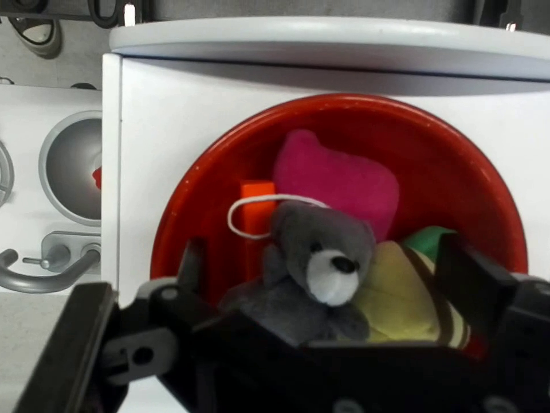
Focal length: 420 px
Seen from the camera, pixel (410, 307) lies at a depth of 16.4 centimetres.
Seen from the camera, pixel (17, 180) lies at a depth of 57.1 centimetres.
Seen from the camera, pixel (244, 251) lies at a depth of 18.7 centimetres.
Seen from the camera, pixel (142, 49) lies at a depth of 19.6 centimetres.
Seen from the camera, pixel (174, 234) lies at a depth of 17.6 centimetres.
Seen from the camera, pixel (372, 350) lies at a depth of 9.7 centimetres.
